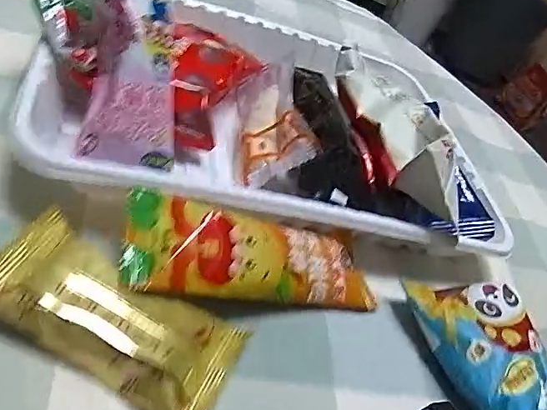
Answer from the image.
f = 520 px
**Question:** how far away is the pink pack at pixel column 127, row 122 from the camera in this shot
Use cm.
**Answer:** Approx. 24.6 centimeters.

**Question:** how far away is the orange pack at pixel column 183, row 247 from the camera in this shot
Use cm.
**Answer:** Approx. 20.6 centimeters.

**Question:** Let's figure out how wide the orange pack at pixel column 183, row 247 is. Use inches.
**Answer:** Approx. 1.4 inches.

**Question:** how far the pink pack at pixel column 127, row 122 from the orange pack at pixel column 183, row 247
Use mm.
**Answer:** Approx. 79 millimeters.

